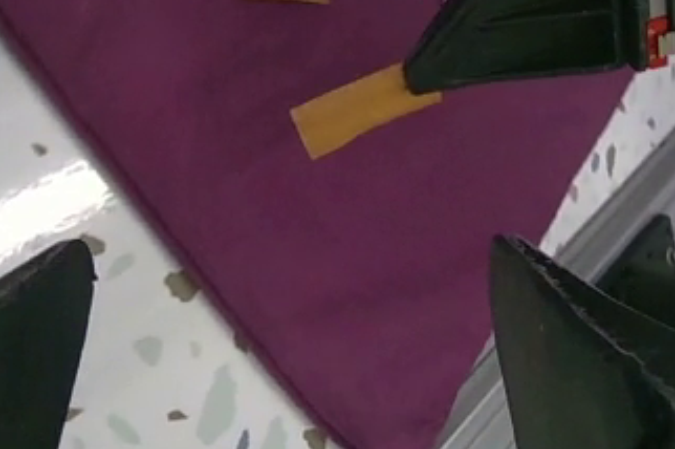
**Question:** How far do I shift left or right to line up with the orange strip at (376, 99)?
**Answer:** right: 25 mm

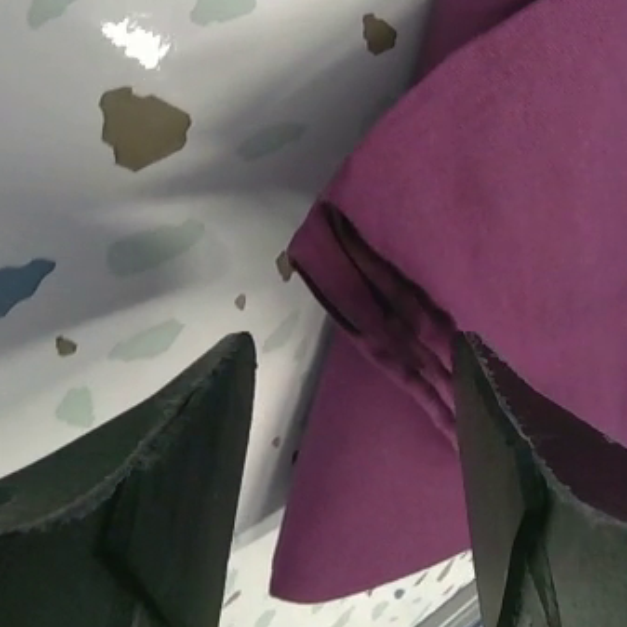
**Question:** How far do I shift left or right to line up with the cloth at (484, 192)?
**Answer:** right: 31 mm

